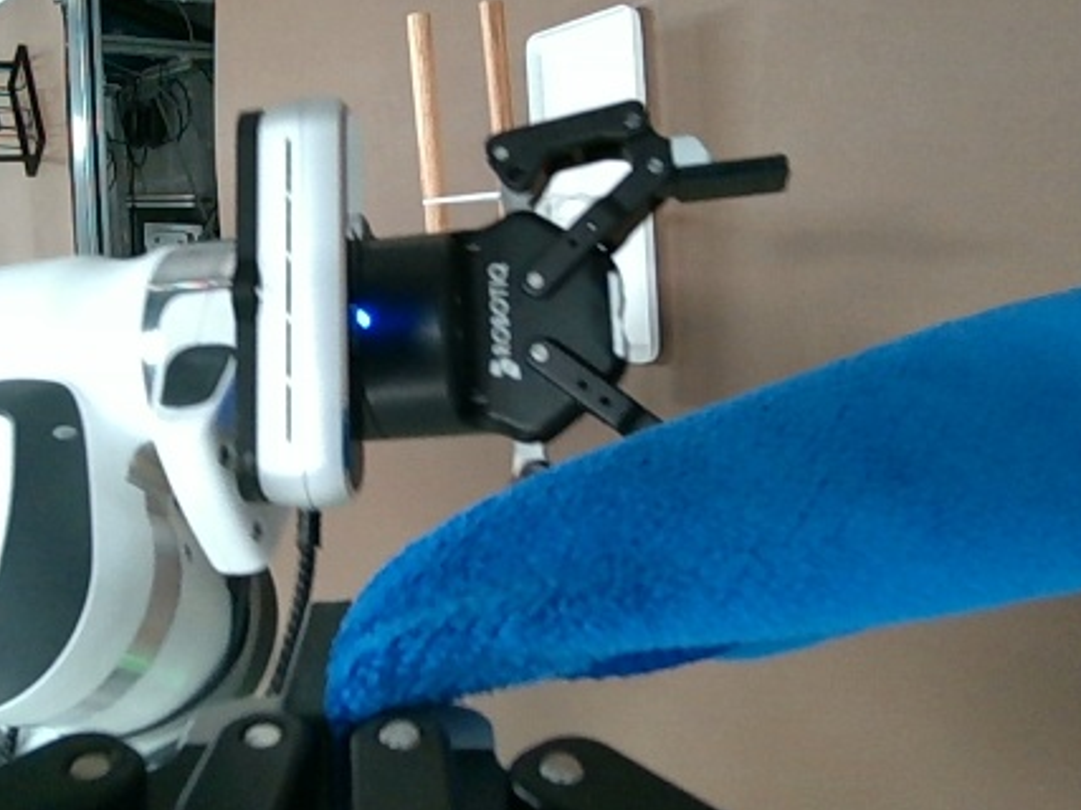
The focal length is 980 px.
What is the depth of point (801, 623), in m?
0.127
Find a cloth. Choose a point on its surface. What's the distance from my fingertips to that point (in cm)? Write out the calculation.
Where the fingertips would meet: pixel (362, 664), depth ~ 16.4 cm
Cloth: pixel (1031, 449), depth ~ 13.5 cm
Forward = object depth - fingertip depth = 13.5 - 16.4 = -2.9 cm
Right of the fingertips ~ 9.5 cm
Down from the fingertips ~ -4.0 cm
Total distance = sqrt(forward**2 + right**2 + down**2) = sqrt((-2.9)**2 + 9.5**2 + (-4.0)**2) = 10.7 cm
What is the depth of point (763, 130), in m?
0.588
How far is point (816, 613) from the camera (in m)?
0.127
